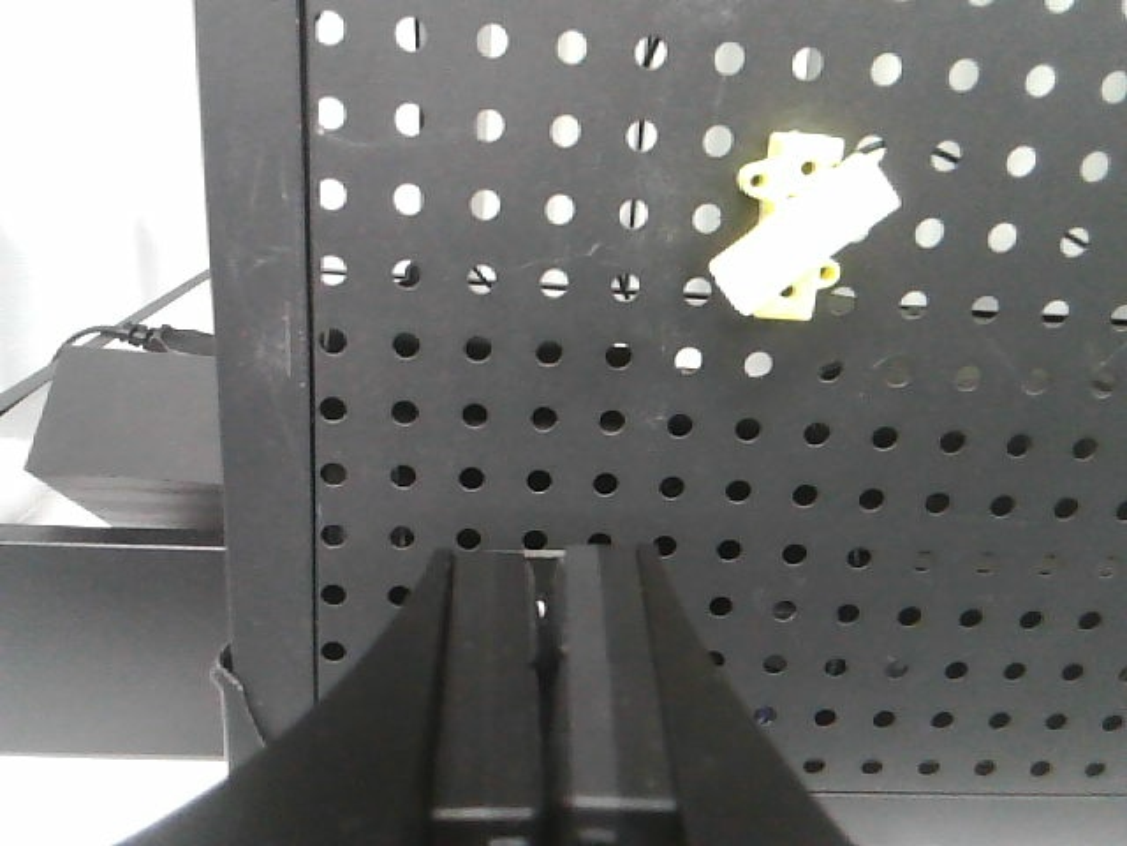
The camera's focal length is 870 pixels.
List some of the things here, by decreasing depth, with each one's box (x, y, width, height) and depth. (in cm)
1. dark gray box: [26, 347, 196, 184]; 23.5 cm
2. black perforated metal panel: [306, 0, 821, 793]; 20.0 cm
3. yellow plastic part: [738, 132, 107, 189]; 17.0 cm

